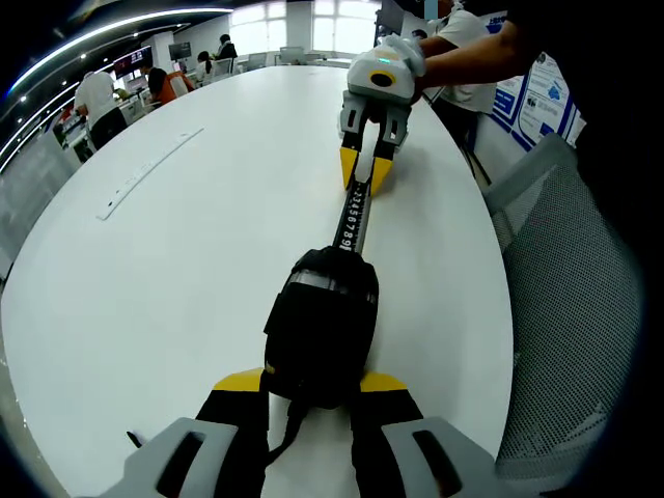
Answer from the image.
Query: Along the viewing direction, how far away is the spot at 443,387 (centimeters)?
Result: I'd estimate 14.0 cm.
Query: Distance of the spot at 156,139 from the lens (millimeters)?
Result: That's 391 mm.
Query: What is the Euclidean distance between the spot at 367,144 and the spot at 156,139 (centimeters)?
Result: approx 53.1 cm
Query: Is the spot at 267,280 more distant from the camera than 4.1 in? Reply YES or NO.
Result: YES.
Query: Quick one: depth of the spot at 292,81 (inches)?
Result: About 27.3 in from the camera.
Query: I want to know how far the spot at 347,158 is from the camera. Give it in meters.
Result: Roughly 0.243 m.
